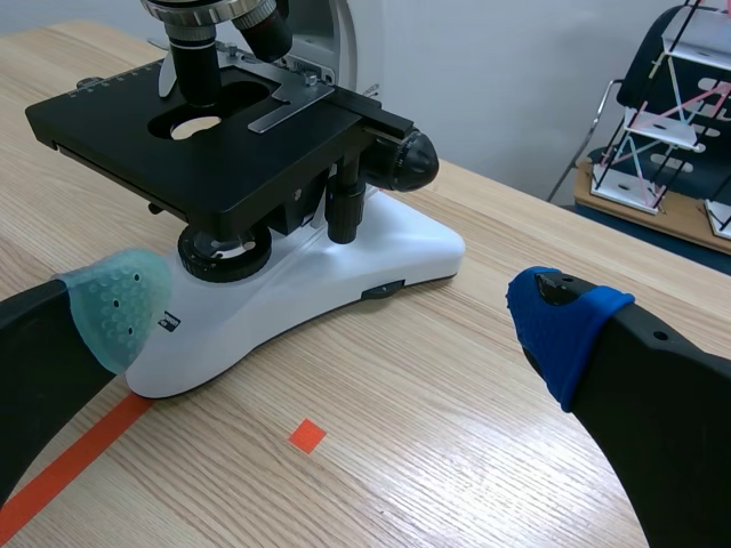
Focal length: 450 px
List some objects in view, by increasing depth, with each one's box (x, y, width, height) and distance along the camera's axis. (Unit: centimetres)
1. red tape strip: [0, 394, 153, 152], 27.1 cm
2. small red square: [289, 419, 38, 35], 31.9 cm
3. white tiered rack: [591, 0, 140, 240], 89.6 cm
4. dark blue chair: [548, 6, 183, 198], 122.2 cm

